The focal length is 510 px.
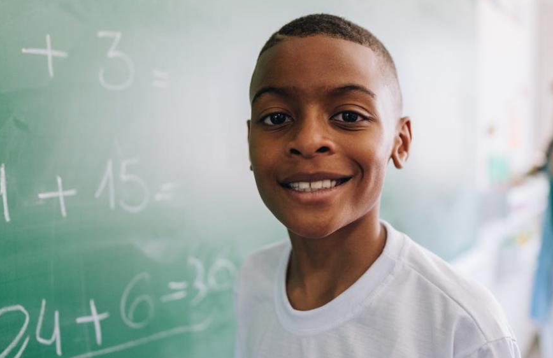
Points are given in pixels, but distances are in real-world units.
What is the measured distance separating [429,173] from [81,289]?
1375mm

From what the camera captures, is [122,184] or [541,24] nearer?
[122,184]

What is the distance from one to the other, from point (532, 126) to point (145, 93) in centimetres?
361

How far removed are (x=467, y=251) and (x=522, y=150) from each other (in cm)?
148

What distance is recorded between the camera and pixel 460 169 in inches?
84.7

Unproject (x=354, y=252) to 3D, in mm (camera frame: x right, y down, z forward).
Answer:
(104, 98, 670)

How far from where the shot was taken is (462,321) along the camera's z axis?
1.87ft

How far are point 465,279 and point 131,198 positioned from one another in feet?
1.81

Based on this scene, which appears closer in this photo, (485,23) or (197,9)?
(197,9)

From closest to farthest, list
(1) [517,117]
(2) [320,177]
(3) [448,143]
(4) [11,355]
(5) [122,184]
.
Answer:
(2) [320,177], (4) [11,355], (5) [122,184], (3) [448,143], (1) [517,117]

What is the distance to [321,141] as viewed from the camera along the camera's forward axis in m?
0.56

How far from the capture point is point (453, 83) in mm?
2036

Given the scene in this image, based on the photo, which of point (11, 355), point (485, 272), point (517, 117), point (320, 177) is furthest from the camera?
point (517, 117)

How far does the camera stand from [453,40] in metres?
2.02

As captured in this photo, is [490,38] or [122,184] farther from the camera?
[490,38]

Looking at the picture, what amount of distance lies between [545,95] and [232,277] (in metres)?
3.56

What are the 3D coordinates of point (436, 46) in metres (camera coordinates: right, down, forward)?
(0.60, -0.50, 1.88)

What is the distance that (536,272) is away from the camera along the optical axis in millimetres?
1647

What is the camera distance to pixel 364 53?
1.99 ft

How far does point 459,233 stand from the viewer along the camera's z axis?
217 cm

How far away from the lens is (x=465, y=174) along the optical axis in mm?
2204

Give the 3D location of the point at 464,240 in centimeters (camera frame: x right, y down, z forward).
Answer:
(84, 28, 223)

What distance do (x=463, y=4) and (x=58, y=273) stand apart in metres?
1.97
